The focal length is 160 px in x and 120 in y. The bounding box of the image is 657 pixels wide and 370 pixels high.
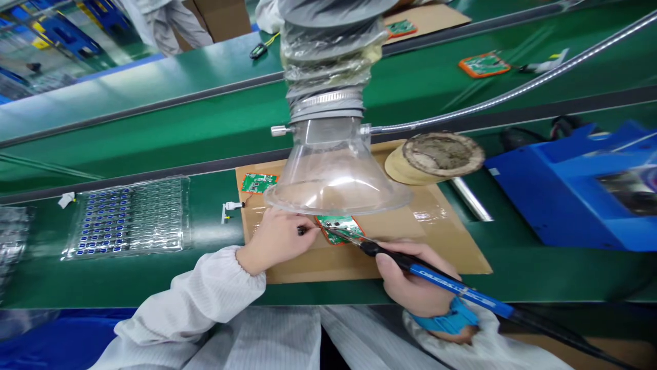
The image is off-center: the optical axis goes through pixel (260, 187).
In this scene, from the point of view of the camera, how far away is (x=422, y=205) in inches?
11.26

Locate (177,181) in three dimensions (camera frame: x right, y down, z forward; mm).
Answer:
(-204, -21, 400)

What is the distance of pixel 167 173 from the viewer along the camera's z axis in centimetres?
42.9

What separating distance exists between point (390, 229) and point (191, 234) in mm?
389

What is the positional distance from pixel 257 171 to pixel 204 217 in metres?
0.18

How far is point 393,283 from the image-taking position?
19.5cm

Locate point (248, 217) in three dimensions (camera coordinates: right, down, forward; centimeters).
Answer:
(-2.4, 8.1, 33.5)

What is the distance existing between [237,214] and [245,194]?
0.06 meters

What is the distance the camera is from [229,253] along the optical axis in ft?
0.84

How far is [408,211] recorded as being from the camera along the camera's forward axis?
0.945 feet

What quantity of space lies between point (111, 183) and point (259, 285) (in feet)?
1.78

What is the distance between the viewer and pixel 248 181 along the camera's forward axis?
13.96 inches

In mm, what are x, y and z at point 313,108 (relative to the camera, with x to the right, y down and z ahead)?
(53, -105, 163)

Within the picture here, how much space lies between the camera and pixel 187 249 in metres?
0.35

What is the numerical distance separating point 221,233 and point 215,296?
14.9 cm

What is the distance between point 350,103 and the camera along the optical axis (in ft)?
0.51

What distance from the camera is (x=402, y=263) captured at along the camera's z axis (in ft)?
0.64

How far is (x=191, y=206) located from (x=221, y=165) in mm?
151
